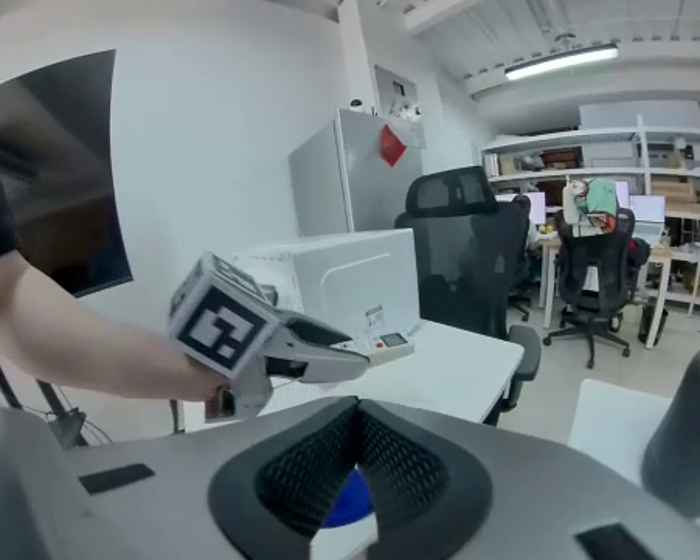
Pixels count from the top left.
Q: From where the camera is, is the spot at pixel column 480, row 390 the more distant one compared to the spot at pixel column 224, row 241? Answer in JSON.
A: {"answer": false}
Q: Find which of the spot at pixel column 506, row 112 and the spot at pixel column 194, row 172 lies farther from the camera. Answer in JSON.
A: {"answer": "spot at pixel column 506, row 112"}
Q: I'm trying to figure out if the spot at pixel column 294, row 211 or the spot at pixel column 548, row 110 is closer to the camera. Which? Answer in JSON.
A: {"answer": "spot at pixel column 294, row 211"}
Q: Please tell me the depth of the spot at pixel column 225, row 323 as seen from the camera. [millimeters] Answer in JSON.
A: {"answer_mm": 161}
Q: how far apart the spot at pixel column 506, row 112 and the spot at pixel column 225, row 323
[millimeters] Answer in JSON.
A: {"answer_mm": 3952}
